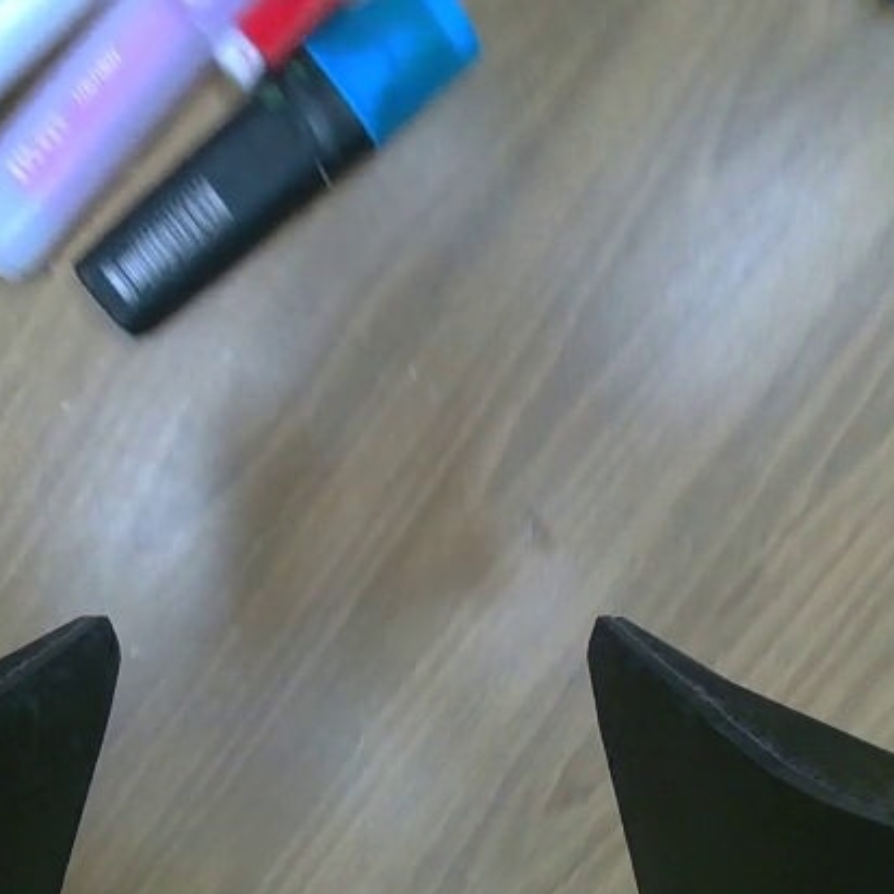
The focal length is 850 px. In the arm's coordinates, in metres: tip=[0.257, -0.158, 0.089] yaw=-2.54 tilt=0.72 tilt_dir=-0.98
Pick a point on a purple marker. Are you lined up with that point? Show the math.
Purple marker: at (89, 117)
Going straight down, the gripper lands at: (361, 556)
Gap right in the image ≈ -0.060 m
Gap up in the image ≈ 0.105 m
Image right, in the arm's axes = (cos(yaw), sin(yaw)) = (cos(-2.54), sin(-2.54)) = (-0.824, -0.566)
Image up, in the arm's axes = (-sin(yaw), cos(yaw)) = (0.566, -0.824)
Move = gap right × image right + gap up × image up = -0.060 × (-0.824, -0.566) + 0.105 × (0.566, -0.824) = (0.109, -0.053) m
New position = tip + move = (0.257, -0.158) + (0.109, -0.053) = (0.366, -0.211) m
Length of the move = √(0.109² + (-0.053)²) = 0.121 m
Lined up (within 0.02 m)? 0.121 ≥ 0.02, so no
